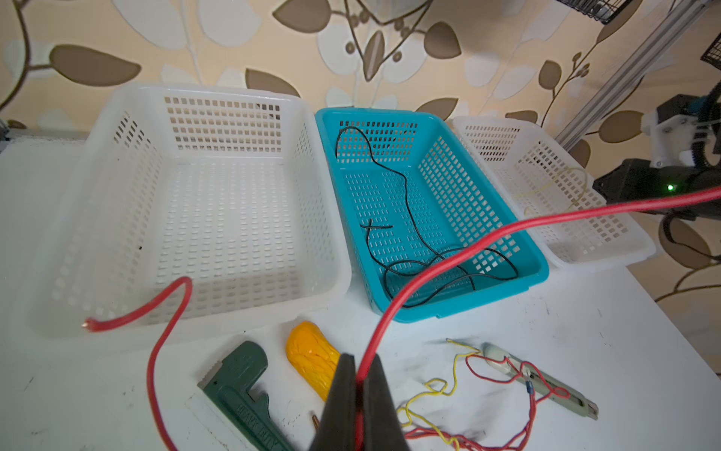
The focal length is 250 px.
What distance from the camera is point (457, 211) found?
461 mm

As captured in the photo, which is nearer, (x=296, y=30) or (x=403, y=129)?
(x=296, y=30)

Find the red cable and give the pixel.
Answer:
(150, 375)

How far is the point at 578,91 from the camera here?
0.601 metres

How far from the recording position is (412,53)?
454 millimetres

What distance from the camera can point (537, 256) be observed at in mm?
349

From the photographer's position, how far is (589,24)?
0.482 metres

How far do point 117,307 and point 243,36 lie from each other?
37.6 cm

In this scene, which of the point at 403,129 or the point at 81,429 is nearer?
the point at 81,429

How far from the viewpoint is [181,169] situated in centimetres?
41.1

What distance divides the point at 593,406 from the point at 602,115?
63.9cm

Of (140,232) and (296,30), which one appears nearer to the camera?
(140,232)

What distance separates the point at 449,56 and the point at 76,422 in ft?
2.222

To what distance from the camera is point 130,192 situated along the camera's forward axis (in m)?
0.315

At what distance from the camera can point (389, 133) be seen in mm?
492

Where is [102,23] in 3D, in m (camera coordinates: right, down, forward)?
(-0.347, -0.254, 0.339)

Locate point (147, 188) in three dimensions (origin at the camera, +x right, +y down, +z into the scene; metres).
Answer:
(-0.293, -0.046, 0.345)

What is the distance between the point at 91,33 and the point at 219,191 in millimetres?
247
